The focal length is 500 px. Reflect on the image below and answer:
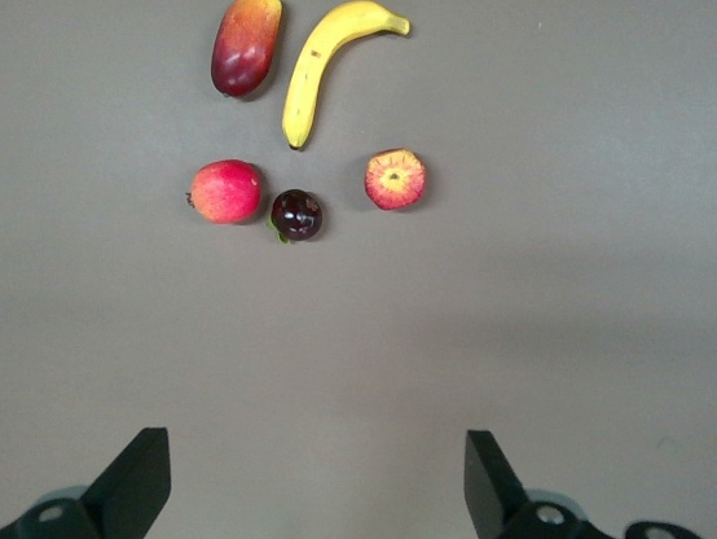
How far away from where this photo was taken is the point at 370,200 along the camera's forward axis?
613 millimetres

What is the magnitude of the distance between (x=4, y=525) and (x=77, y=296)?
37.7cm

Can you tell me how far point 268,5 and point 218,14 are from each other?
0.084 meters

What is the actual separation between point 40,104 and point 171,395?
412mm

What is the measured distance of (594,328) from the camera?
0.615m

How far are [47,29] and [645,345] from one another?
832 millimetres

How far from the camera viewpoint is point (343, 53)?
588 millimetres

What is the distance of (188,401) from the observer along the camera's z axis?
0.672 metres

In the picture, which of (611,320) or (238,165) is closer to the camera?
(238,165)

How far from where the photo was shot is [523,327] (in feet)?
2.039

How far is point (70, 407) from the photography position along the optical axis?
2.253ft

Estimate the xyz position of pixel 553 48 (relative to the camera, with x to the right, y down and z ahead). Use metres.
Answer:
(0.221, -0.251, 0.569)

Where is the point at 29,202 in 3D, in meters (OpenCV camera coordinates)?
(-0.432, -0.087, 0.643)

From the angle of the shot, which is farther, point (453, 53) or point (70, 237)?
point (70, 237)

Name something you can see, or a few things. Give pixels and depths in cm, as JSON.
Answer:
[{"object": "small red apple", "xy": [394, 179], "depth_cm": 54.5}, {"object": "yellow banana", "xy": [319, 66], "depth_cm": 55.8}]

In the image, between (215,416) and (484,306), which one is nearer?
(484,306)

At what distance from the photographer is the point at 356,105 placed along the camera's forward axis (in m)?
0.596

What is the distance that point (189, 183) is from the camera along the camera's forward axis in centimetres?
62.5
